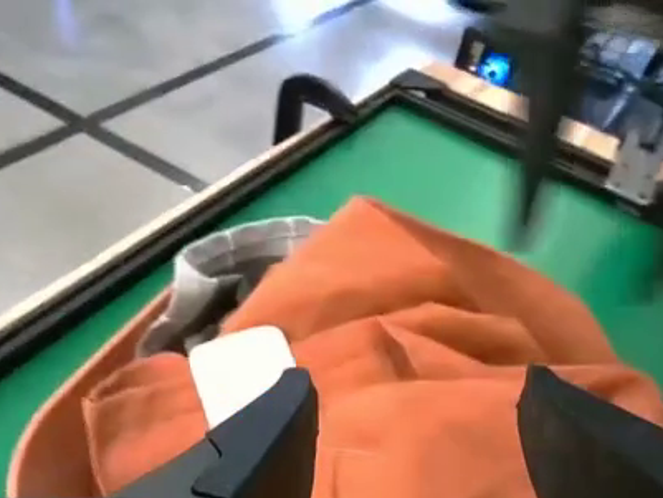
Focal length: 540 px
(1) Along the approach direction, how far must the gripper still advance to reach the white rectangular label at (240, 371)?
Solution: 9.1 centimeters or so.
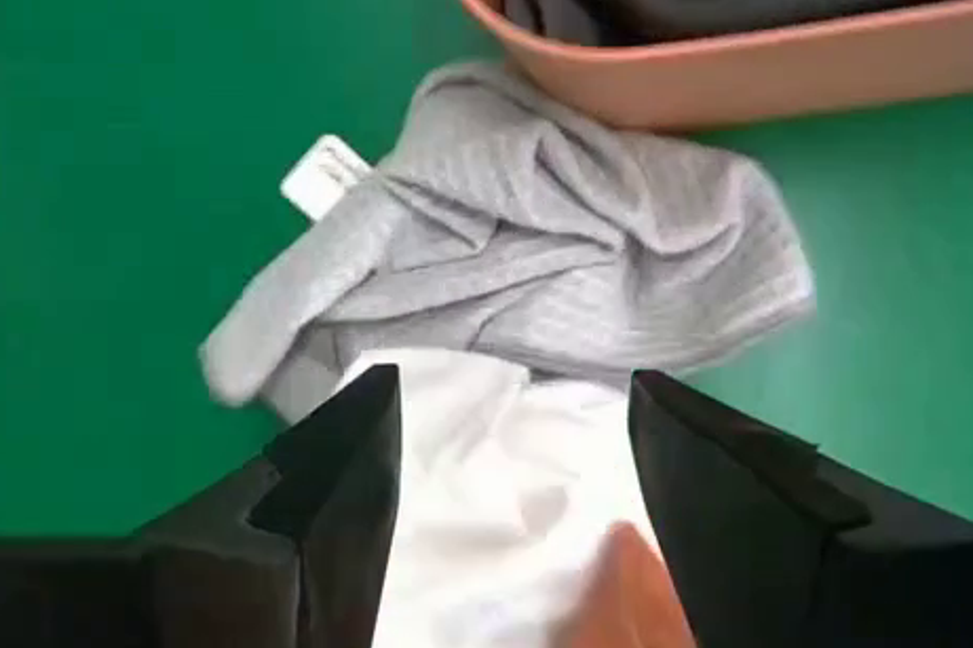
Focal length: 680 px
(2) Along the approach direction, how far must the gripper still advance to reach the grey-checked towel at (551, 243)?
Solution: 13.5 centimeters or so.
